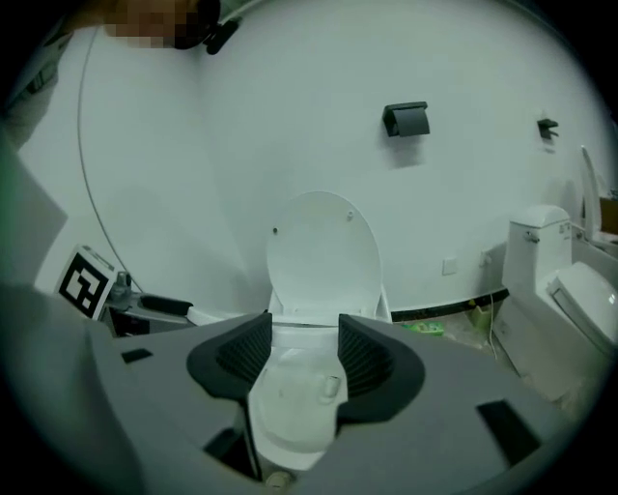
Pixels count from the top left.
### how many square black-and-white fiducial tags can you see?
There is one.

### For this image, determine the depth of the point at 238,230. Give it in cm.
94.7

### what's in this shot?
A wide-angle gripper view of a bathroom with white walls, white toilet fixtures, a dark holder on the wall, and the gripper's dark ribbed jaws in front.

### Of the lid at pixel 323,256 and the point at 322,108, which sits deeper in the scene?
point at 322,108

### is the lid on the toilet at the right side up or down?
It's down.

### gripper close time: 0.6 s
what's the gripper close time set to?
It's 0.6 s.

